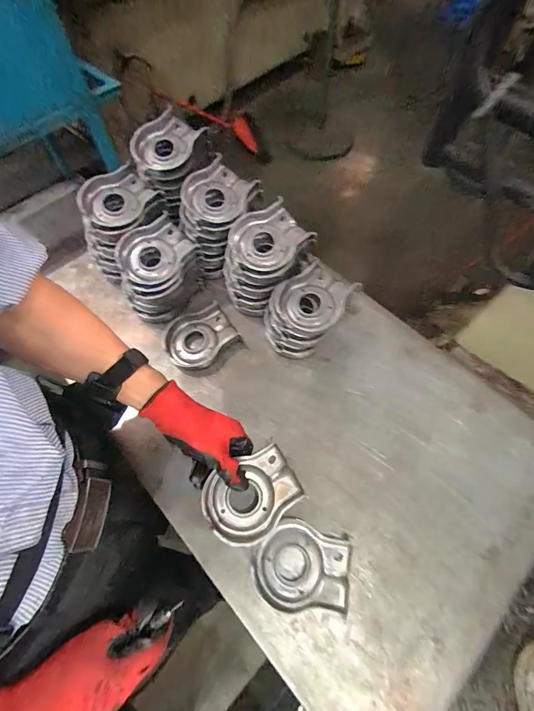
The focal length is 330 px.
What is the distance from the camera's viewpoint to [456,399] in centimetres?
53.5

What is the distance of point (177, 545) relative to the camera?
2.173ft

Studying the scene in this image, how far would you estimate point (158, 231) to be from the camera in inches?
22.42

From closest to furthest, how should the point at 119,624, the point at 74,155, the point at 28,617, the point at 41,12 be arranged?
the point at 28,617 < the point at 119,624 < the point at 41,12 < the point at 74,155

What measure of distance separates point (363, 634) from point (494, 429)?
34.5cm

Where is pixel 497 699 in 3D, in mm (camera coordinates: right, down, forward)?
(482, 720, 695)

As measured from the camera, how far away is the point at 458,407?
1.746 feet

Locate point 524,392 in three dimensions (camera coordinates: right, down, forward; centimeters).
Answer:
(44.2, 6.4, 56.8)

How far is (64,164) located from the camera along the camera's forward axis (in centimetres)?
162.0

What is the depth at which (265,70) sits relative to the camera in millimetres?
1894

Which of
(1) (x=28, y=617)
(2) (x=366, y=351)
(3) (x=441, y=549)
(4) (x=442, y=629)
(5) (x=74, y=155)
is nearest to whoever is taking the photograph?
(1) (x=28, y=617)

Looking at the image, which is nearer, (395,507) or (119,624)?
(119,624)

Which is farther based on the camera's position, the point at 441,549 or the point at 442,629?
the point at 441,549

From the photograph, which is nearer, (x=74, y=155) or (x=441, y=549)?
(x=441, y=549)

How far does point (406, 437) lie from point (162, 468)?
1.229 ft

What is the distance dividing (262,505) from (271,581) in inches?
3.69

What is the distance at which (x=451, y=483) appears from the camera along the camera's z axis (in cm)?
48.3

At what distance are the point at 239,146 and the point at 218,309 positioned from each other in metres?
1.83

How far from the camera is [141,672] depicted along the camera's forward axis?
337mm

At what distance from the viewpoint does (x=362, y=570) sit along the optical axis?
1.422 feet

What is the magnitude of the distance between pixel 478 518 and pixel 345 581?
0.677 ft

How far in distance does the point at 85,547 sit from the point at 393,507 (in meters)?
0.38

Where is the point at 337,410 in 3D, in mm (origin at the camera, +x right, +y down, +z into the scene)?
(113, 87, 527)
